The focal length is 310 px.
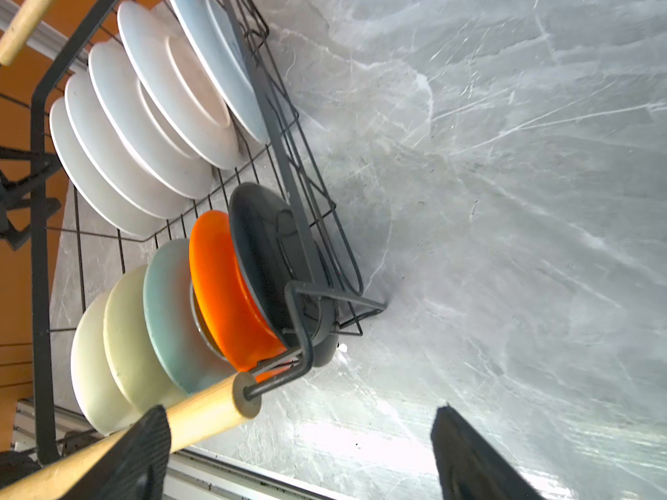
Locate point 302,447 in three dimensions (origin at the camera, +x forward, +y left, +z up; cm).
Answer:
(31.9, 3.3, -18.6)

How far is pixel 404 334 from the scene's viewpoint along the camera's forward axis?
29.4cm

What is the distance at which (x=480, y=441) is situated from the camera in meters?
0.082

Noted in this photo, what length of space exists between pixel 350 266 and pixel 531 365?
164 millimetres

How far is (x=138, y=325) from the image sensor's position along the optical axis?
0.232 meters

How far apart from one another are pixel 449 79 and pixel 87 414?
0.413 meters

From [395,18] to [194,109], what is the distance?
0.776ft

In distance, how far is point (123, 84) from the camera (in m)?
0.292

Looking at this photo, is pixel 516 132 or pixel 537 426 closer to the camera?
pixel 537 426

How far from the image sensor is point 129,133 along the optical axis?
0.287 m

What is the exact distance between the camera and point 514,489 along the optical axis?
6.9cm

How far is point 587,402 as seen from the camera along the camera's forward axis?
0.236 meters

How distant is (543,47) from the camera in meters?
0.282

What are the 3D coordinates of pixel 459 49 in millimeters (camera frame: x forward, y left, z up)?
(312, -120, 181)

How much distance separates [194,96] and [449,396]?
0.351 metres

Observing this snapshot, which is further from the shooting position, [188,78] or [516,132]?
[188,78]

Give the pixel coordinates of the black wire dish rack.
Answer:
(38,272)

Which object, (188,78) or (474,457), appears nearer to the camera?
(474,457)
